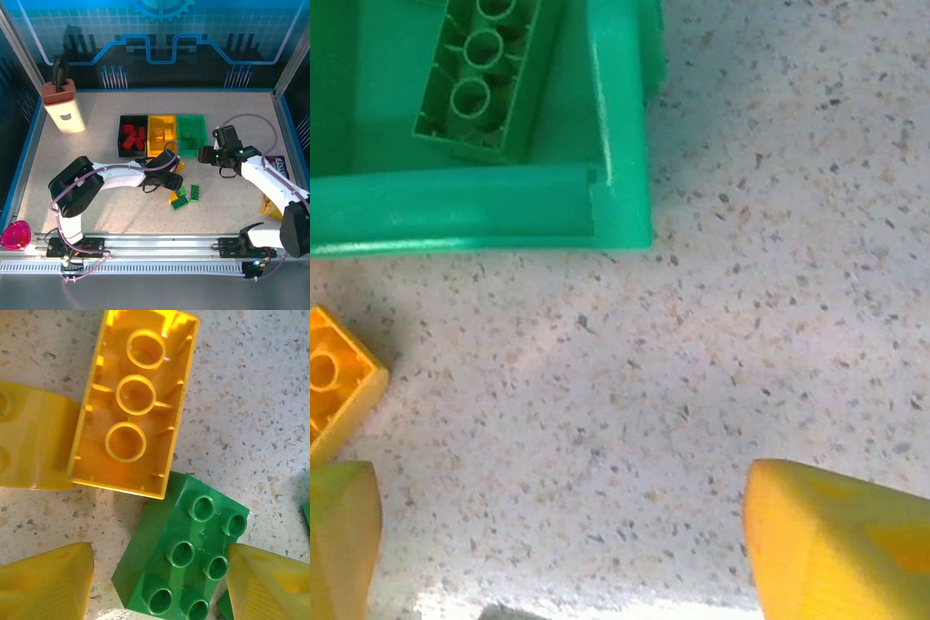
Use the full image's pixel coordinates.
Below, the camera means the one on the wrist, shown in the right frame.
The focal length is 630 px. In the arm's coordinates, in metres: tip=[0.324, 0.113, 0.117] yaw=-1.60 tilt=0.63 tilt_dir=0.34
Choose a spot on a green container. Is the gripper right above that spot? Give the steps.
Green container: pixel (438, 204)
Spot straight below the gripper: (646, 412)
Gap right in the image ≈ -0.052 m
Gap up in the image ≈ 0.061 m
Image right, in the arm's axes = (cos(yaw), sin(yaw)) = (cos(-1.60), sin(-1.60)) = (-0.029, -1.000)
Image up, in the arm's axes = (-sin(yaw), cos(yaw)) = (1.000, -0.029)
Move = gap right × image right + gap up × image up = -0.052 × (-0.029, -1.000) + 0.061 × (1.000, -0.029) = (0.063, 0.050) m
Target = tip + move = (0.324, 0.113) + (0.063, 0.050) = (0.387, 0.163) m
Length of the move = √(0.063² + 0.050²) = 0.080 m
Lined up (within 0.02 m)? 0.080 ≥ 0.02, so no
